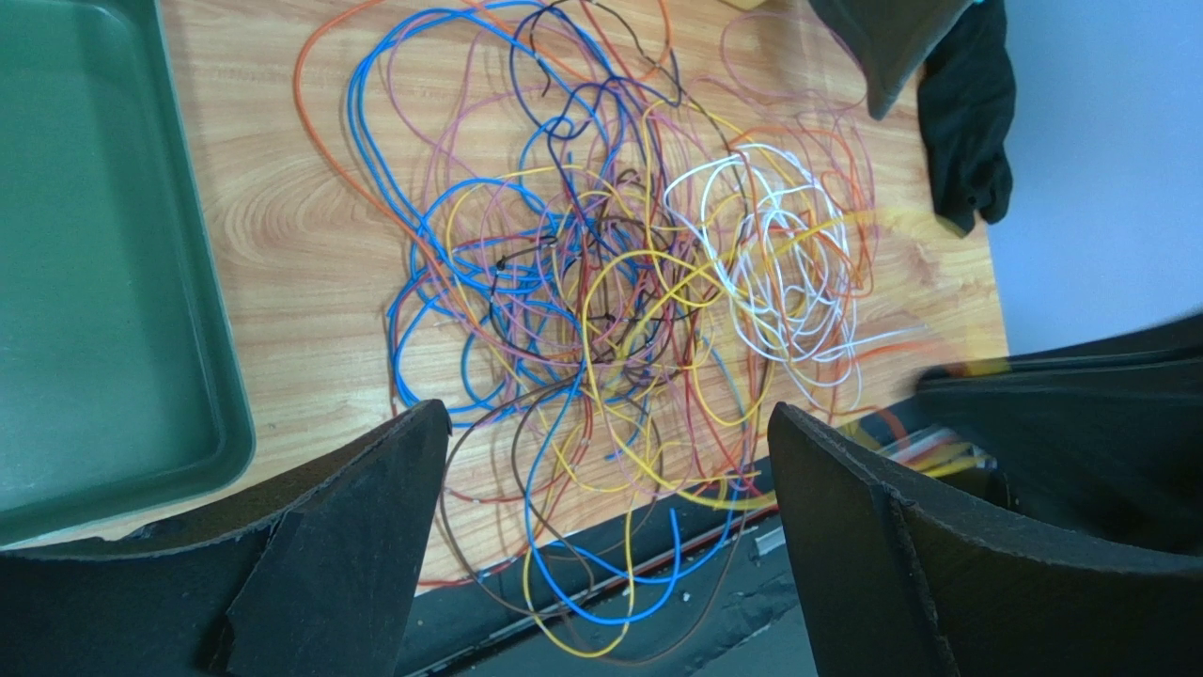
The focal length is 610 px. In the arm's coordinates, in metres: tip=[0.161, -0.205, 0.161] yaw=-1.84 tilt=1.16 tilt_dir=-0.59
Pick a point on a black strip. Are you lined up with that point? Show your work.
Black strip: at (607, 319)
Going straight down, the gripper lands at: (405, 435)
Offset right in the image ≈ 0.101 m
Offset up in the image ≈ 0.065 m
Image right, in the arm's axes = (cos(yaw), sin(yaw)) = (cos(-1.84), sin(-1.84)) = (-0.266, -0.964)
Image up, in the arm's axes = (-sin(yaw), cos(yaw)) = (0.964, -0.266)
Move = offset right × image right + offset up × image up = 0.101 × (-0.266, -0.964) + 0.065 × (0.964, -0.266) = (0.036, -0.115) m
New position = tip + move = (0.161, -0.205) + (0.036, -0.115) = (0.197, -0.320) m
Distance to move = √(0.036² + (-0.115)²) = 0.121 m
Lined up (within 0.02 m)? 0.121 ≥ 0.02, so no
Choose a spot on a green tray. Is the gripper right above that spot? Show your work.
Green tray: at (85, 226)
Going straight down, the gripper lands at: (405, 435)
Offset right in the image ≈ -0.120 m
Offset up in the image ≈ 0.069 m
Image right, in the arm's axes = (cos(yaw), sin(yaw)) = (cos(-1.84), sin(-1.84)) = (-0.266, -0.964)
Image up, in the arm's axes = (-sin(yaw), cos(yaw)) = (0.964, -0.266)
Move = offset right × image right + offset up × image up = -0.120 × (-0.266, -0.964) + 0.069 × (0.964, -0.266) = (0.098, 0.097) m
New position = tip + move = (0.161, -0.205) + (0.098, 0.097) = (0.259, -0.108) m
Distance to move = √(0.098² + 0.097²) = 0.138 m
Lined up (within 0.02 m)? 0.138 ≥ 0.02, so no
